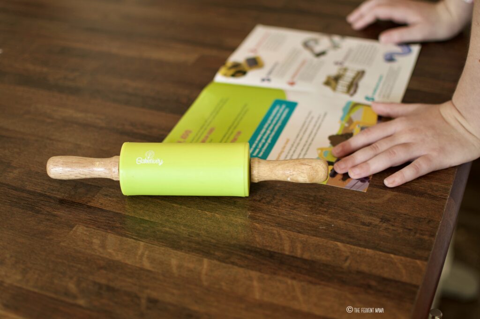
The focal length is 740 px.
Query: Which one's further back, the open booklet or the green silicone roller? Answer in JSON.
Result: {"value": "open booklet"}
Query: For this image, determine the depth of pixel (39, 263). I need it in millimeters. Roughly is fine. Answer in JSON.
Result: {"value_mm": 549}
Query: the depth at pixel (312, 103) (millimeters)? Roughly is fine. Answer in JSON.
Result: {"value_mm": 690}
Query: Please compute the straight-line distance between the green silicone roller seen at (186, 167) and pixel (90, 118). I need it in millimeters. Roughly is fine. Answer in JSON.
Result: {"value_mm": 156}
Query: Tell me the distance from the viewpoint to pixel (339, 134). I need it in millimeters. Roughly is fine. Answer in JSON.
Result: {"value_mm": 653}
